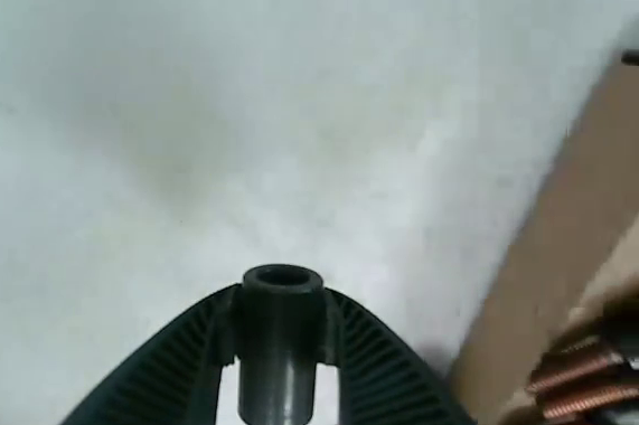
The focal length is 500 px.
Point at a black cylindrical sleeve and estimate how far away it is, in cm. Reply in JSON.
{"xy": [281, 350], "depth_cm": 11.7}
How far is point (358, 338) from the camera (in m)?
0.107
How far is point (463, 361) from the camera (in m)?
0.180
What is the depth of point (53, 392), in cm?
19.4
